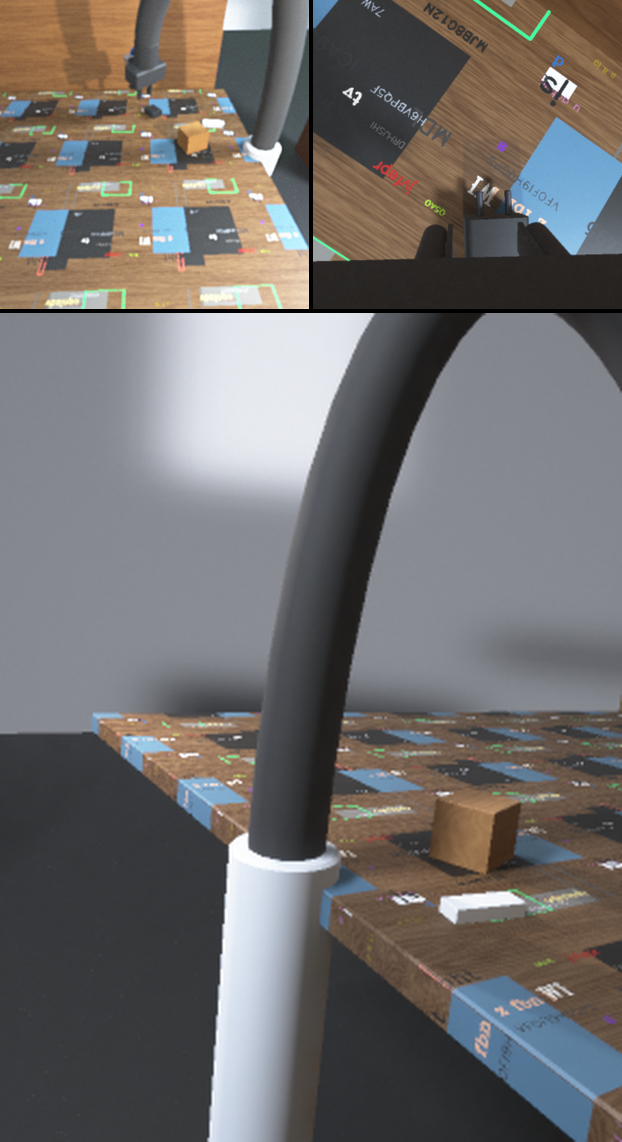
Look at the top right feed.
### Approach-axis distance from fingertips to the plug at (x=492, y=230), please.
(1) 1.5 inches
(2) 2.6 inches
(1) 1.5 inches

